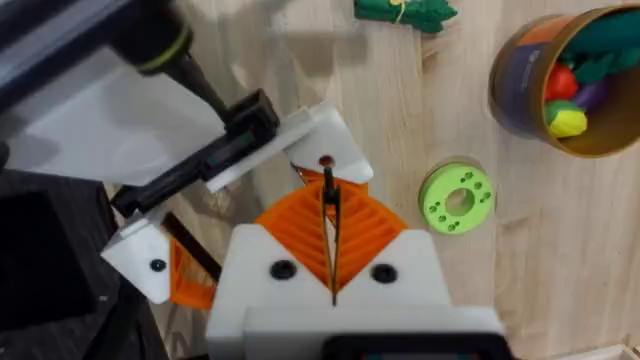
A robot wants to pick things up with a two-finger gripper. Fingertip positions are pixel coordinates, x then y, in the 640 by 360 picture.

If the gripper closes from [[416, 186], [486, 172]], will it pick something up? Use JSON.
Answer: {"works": true}

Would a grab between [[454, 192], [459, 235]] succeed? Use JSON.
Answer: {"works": true}

